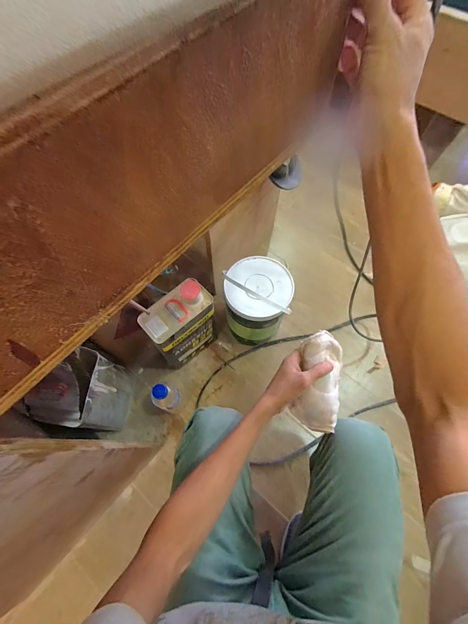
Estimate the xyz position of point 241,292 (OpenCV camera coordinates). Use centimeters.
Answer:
(1.9, -4.3, 70.0)

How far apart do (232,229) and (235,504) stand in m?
0.629

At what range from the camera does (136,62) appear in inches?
6.25

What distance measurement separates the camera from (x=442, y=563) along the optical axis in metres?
0.180

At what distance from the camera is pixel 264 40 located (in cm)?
22.2

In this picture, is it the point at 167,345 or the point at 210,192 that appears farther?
the point at 167,345

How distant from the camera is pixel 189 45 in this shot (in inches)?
6.97

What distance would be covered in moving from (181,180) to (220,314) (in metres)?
0.672

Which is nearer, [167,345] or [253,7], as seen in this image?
[253,7]

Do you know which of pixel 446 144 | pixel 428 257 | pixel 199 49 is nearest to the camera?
pixel 199 49

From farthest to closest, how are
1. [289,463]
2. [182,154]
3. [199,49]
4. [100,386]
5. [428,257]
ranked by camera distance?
[289,463] > [100,386] > [428,257] > [182,154] > [199,49]

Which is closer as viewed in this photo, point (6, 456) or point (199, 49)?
point (199, 49)

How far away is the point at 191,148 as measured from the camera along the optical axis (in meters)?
0.221

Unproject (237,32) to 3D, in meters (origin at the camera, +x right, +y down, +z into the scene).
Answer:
(0.002, -0.179, 0.198)

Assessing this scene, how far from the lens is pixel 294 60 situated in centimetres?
26.2

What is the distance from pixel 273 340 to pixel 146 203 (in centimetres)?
68.3

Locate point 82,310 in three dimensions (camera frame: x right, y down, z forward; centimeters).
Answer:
(-12.3, 0.0, 22.5)

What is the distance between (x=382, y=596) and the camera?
34.3 cm

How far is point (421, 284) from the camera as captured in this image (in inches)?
10.28

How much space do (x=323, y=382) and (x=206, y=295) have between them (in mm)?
321

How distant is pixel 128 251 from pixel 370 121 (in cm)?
24.8

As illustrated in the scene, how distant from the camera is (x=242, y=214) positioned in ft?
2.542

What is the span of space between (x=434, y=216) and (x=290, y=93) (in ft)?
0.572
